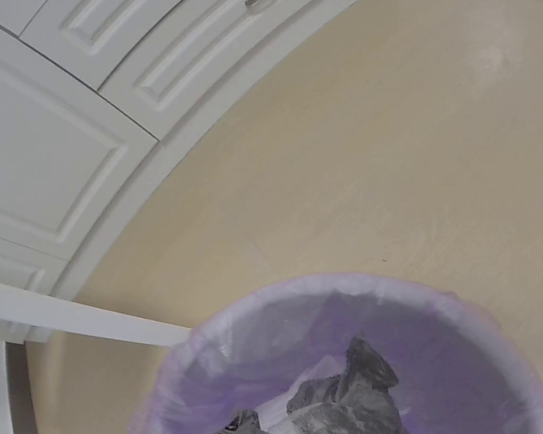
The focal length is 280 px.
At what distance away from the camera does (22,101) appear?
390mm

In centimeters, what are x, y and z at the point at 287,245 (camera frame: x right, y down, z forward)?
(2.7, 4.4, 44.2)

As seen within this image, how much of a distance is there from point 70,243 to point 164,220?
26.8 cm

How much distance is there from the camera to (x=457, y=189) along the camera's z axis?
36.1 centimetres

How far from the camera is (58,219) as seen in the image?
0.553 meters

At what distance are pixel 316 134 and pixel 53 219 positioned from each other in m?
0.610

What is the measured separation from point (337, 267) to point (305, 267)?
1.99 inches

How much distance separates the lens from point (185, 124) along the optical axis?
0.650 m

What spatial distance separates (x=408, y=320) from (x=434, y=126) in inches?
15.99

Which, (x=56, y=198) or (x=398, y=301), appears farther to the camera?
(x=56, y=198)

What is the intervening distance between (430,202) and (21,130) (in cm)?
71.3

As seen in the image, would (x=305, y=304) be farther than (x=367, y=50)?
No

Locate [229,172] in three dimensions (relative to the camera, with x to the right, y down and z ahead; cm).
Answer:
(-8.6, -9.4, 58.6)

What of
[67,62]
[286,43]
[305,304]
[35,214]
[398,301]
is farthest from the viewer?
[286,43]

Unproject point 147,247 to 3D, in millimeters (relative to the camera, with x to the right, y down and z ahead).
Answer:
(-295, 63, 616)

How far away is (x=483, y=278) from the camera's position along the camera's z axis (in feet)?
0.969

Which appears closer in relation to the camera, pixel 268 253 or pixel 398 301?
pixel 398 301

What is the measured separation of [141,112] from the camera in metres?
0.558

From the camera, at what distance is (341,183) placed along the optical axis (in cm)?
44.9

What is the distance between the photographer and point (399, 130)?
44.4 cm

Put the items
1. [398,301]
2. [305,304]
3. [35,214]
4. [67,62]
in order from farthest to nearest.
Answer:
1. [35,214]
2. [67,62]
3. [305,304]
4. [398,301]

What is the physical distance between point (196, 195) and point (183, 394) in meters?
0.504

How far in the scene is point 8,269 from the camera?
0.506m
